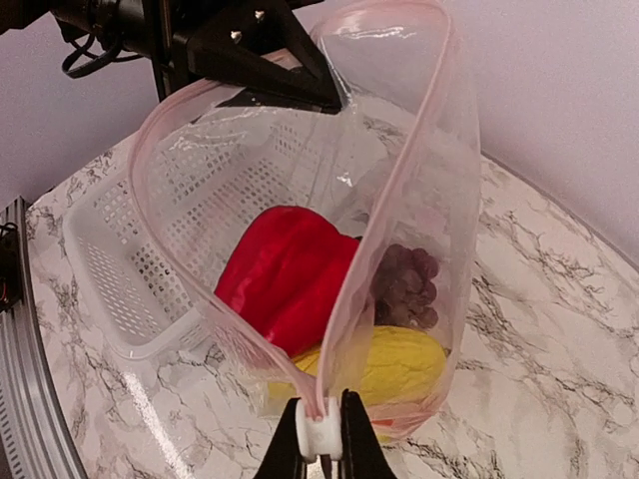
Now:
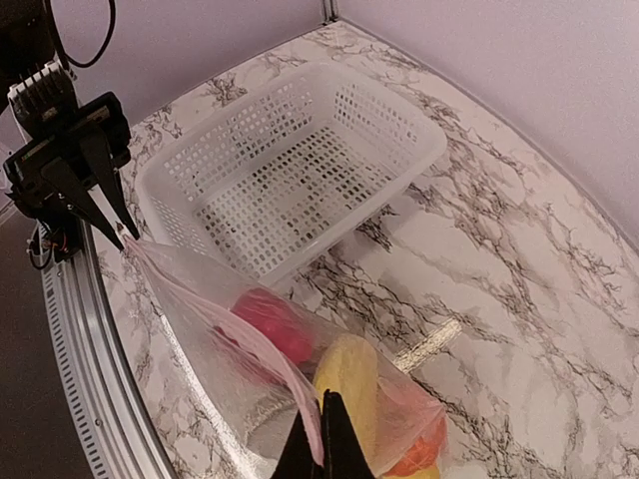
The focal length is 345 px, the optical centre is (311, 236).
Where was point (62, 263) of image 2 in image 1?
[3, 314]
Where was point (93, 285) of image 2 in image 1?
[31, 336]
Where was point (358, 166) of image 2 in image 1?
[298, 194]
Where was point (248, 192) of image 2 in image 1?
[182, 231]
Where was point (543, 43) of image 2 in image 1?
[484, 44]
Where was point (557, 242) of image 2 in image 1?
[526, 251]
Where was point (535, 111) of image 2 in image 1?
[485, 118]
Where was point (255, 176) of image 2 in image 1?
[189, 214]
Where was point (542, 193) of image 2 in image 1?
[502, 201]
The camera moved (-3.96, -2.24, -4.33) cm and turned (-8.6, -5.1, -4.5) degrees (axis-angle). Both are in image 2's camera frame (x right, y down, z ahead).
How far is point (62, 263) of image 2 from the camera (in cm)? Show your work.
In image 1: (3, 314)
Lens distortion: too large to triangulate
Estimated depth ≈ 51.1 cm
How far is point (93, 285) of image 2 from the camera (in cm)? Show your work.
In image 1: (31, 336)
Lens distortion: too large to triangulate
Estimated depth ≈ 47.8 cm
